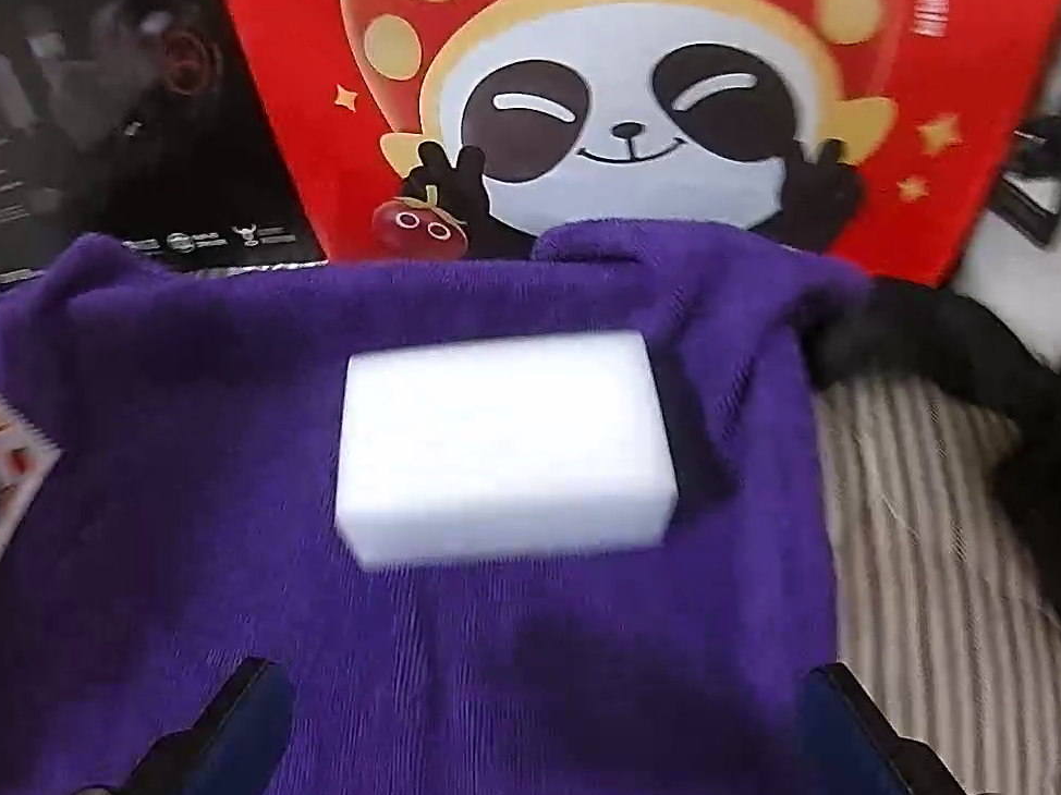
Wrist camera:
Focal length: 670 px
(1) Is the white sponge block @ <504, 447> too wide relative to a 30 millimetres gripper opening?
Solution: Yes
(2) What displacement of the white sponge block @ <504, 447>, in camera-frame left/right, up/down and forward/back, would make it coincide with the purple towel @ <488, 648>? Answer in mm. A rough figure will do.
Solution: Left by 5 millimetres, down by 51 millimetres, forward by 7 millimetres
